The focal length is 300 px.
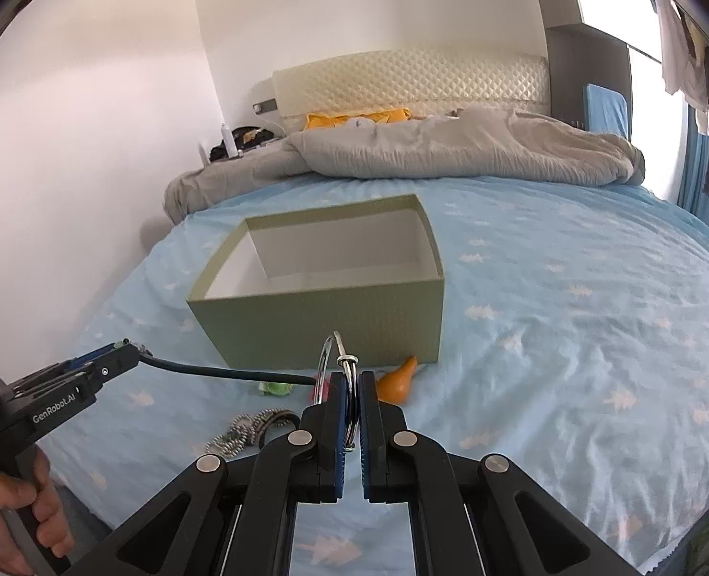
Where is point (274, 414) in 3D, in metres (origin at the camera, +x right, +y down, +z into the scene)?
(-0.073, 0.114, 0.244)

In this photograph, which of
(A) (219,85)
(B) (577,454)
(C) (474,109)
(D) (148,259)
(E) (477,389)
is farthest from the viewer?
(A) (219,85)

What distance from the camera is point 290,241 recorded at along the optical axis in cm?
40.4

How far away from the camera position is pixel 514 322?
0.303 m

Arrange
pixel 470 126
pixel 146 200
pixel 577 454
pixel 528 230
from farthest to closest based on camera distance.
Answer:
1. pixel 146 200
2. pixel 470 126
3. pixel 528 230
4. pixel 577 454

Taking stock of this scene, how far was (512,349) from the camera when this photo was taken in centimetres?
27.3

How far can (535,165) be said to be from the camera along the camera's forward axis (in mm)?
598

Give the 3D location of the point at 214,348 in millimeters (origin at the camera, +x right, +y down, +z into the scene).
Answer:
(-181, 77, 345)

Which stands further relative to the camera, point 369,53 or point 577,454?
point 369,53

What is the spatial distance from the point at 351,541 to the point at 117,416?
0.326 metres

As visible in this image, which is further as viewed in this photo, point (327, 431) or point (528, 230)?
point (528, 230)

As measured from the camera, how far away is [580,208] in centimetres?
49.3

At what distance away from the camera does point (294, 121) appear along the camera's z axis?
1.629m

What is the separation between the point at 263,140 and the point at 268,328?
5.931 ft

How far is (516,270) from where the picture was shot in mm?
372

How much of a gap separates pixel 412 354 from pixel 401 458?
0.211 m

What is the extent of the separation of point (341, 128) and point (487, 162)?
1.516 feet

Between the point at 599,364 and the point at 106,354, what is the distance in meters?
0.440

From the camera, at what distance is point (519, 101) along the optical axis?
1326 millimetres

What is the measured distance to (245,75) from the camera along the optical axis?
1.507 meters

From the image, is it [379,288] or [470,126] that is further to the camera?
[470,126]

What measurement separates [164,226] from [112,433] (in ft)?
4.295

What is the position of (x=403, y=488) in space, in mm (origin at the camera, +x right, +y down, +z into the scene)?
(12, 49, 60)
